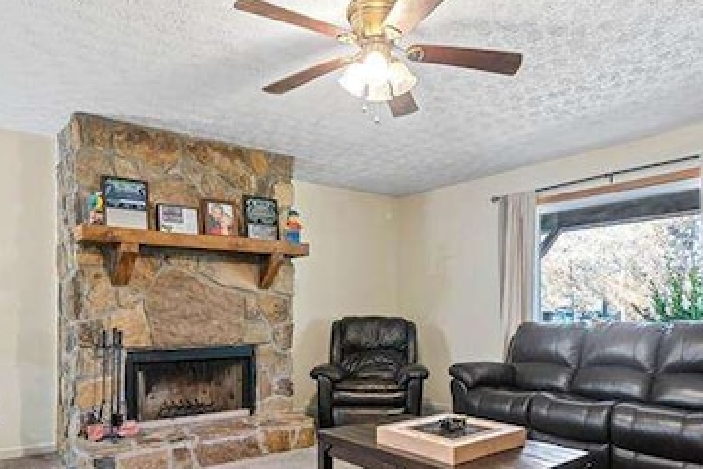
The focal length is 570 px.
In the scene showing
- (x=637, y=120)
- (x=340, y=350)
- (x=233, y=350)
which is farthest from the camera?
(x=340, y=350)

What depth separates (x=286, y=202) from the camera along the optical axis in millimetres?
5250

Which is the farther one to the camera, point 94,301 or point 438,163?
point 438,163

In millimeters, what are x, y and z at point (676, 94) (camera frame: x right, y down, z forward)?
(2099, -893, 3518)

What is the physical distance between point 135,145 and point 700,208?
171 inches

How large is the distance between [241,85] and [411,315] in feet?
12.2

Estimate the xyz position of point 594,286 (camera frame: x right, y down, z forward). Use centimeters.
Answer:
(222, 47, 491)

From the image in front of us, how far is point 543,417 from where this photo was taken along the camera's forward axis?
145 inches

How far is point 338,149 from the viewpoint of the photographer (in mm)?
4964

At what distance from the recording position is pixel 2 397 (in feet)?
14.8

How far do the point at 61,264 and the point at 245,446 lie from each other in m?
2.01

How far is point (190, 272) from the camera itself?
4724 millimetres

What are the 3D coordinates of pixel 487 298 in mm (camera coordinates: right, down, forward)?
(1411, 660, 5654)

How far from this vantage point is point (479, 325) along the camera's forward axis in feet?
18.7

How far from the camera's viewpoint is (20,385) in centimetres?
457

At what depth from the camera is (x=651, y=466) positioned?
3113mm

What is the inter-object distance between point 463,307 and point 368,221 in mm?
1538

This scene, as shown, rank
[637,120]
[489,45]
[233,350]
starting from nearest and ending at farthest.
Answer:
1. [489,45]
2. [637,120]
3. [233,350]

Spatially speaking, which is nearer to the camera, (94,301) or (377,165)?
(94,301)

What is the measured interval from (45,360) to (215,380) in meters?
1.29

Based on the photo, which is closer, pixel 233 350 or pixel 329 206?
pixel 233 350

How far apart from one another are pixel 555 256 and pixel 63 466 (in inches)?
173

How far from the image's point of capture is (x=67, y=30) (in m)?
3.03
